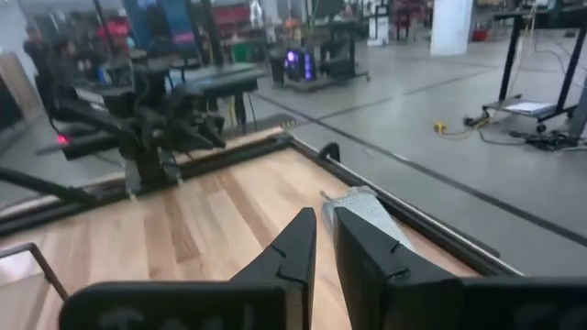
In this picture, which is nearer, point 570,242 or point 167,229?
point 167,229

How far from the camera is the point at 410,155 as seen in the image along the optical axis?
253.7 cm

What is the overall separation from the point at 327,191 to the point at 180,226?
0.301 metres

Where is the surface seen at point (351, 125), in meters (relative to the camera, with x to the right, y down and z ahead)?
(0.637, -0.464, 3.321)

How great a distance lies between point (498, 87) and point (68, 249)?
4.564 meters

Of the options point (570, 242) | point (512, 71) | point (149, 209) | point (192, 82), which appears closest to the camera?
point (149, 209)

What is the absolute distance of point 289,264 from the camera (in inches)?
2.54

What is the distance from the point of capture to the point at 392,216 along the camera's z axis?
51.9 centimetres

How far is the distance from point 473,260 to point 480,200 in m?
1.770

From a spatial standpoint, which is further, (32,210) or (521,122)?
(521,122)

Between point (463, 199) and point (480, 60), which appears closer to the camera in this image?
point (463, 199)

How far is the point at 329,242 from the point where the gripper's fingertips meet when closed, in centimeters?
39.4

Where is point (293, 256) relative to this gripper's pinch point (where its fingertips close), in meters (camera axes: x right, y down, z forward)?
(-0.011, 0.002, -0.041)

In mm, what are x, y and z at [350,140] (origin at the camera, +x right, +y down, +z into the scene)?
(555, -257, 2946)

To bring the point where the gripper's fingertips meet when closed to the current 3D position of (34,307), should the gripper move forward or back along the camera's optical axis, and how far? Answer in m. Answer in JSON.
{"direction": "forward", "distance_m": 0.145}

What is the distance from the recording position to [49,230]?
23.85 inches

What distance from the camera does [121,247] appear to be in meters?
0.533

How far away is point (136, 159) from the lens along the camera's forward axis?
678 mm

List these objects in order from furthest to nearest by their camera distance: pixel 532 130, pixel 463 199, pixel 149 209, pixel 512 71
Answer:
pixel 512 71 → pixel 532 130 → pixel 463 199 → pixel 149 209

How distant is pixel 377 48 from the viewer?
226.24 inches

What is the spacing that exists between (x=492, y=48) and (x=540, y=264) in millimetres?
5398

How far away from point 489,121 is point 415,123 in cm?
67.7

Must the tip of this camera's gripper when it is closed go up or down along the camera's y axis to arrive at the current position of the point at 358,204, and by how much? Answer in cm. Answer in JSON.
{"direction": "down", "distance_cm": 4.9}

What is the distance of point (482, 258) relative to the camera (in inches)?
15.96

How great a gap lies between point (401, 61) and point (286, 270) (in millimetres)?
6014

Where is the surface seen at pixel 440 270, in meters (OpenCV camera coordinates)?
(0.030, 0.022, 0.062)

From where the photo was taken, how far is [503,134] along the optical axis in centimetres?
268.5
